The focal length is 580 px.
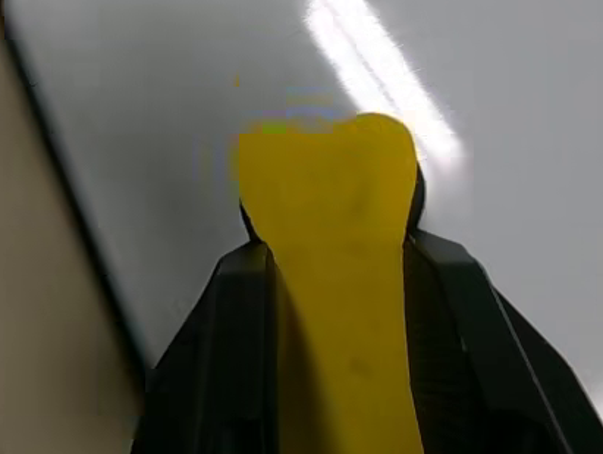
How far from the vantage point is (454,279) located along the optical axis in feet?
0.258

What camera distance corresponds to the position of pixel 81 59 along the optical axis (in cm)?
12.9

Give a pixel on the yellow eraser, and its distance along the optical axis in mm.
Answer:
(330,234), 94 mm

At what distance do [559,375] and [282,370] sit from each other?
0.042 metres

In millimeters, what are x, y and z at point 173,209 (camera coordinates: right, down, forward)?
(-26, -4, 119)

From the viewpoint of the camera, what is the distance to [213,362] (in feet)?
0.219

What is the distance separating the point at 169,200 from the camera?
0.393 ft

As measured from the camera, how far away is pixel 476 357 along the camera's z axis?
67 mm

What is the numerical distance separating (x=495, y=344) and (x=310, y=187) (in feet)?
0.133

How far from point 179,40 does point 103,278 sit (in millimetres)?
54

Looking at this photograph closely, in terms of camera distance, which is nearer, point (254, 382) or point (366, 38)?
point (254, 382)

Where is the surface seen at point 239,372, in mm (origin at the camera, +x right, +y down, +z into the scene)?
(-7, 16, 65)

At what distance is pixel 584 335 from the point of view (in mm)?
103

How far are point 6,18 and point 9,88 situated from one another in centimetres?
1.9

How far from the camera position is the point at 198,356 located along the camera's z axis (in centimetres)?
6.9

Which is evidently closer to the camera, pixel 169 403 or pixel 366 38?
pixel 169 403

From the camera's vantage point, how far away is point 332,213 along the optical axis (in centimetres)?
9.5

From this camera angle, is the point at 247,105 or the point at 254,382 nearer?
the point at 254,382
